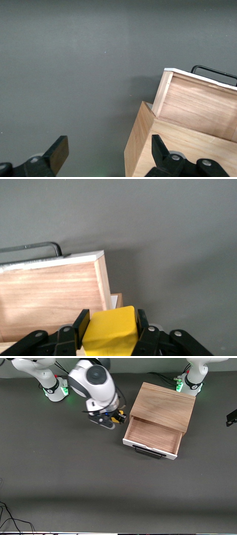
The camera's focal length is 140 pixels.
Query: Based on this photo, what's the distance between the surface at 131,199 and the drawer at 51,297? Reply in plain English.
Result: distance from the surface at 131,199 to the drawer at 51,297 is roughly 13.0 inches
Query: Camera distance of the drawer at 51,297? Reply in plain English.
Result: The drawer at 51,297 lies at roughly 13.7 inches from the camera.
Query: Let me know how far beyond the surface at 73,190 the surface at 170,285 sits along the viewing direction. Reply in plain English.
Result: The depth of the surface at 170,285 exceeds that of the surface at 73,190 by 2.5 inches.
Query: What depth does the camera see the block at 109,332 at? Reply in plain English.
Result: From the lens, the block at 109,332 is about 5.1 inches away.
Query: Guess how far the surface at 172,343 is from the lens. Reply in plain English.
Result: The surface at 172,343 sits 4.1 inches from the camera.
Query: Between the block at 109,332 and the surface at 170,285, how far is it? Reply in plain English.
Result: The distance from the surface at 170,285 to the block at 109,332 is 14.5 inches.
Query: Between the surface at 172,343 and the surface at 7,212, what's the distance? Reply in plain English.
Result: The real-world distance between the surface at 172,343 and the surface at 7,212 is approximately 20.8 inches.
Query: Which is closest to the camera between the surface at 7,212 and the surface at 7,282? Reply in plain English.
Result: Of the surface at 7,212 and the surface at 7,282, the camera is closer to the surface at 7,282.
